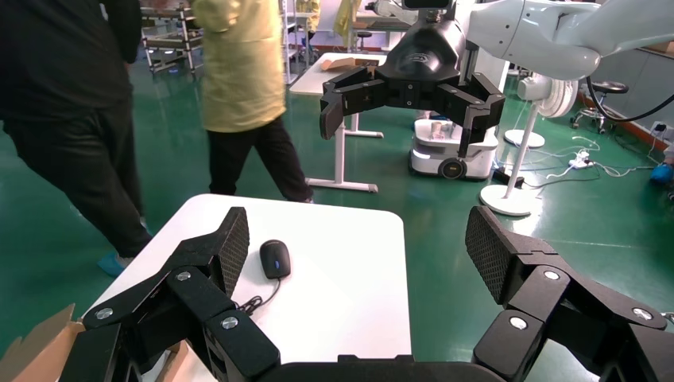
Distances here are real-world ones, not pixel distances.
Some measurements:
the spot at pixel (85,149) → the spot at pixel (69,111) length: 13.5 cm.
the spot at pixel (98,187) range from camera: 119.2 cm.
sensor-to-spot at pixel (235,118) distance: 129.3 cm.
